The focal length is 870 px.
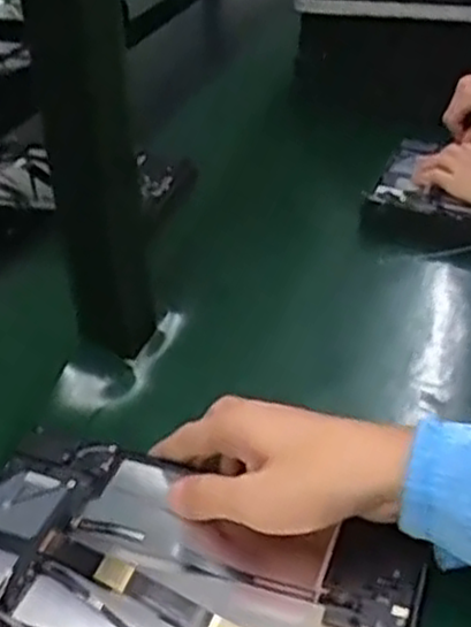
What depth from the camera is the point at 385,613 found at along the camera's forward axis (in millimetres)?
414

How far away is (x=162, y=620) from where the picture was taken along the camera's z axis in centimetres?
42.1

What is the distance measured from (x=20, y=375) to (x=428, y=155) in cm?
44.5

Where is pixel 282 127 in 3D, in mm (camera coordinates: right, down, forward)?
(60, -235, 1077)

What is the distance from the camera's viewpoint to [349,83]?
97.5cm

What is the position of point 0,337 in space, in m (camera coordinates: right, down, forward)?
(-0.226, 0.022, 0.849)

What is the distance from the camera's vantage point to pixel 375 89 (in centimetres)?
95.8

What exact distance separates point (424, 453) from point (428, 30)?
2.017ft

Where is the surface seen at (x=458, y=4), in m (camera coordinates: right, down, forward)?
(0.233, -0.323, 0.877)

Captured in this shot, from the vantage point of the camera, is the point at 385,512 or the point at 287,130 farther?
the point at 287,130

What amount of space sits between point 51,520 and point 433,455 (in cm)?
20.2

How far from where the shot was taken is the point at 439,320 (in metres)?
0.65

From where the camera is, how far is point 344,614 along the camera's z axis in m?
0.41

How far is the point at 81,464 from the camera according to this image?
1.644ft

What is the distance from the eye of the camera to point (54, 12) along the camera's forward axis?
470 millimetres

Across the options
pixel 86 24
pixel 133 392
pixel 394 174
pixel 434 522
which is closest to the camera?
pixel 434 522

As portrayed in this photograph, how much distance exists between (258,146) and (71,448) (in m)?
0.69

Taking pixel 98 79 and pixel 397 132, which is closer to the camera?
pixel 98 79

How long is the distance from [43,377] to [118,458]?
0.38m

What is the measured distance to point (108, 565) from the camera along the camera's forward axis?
1.444 ft

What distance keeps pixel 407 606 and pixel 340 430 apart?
0.09m

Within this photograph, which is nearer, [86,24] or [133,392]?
[86,24]

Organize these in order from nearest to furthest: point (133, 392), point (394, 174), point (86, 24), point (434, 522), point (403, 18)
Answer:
point (434, 522), point (86, 24), point (133, 392), point (394, 174), point (403, 18)
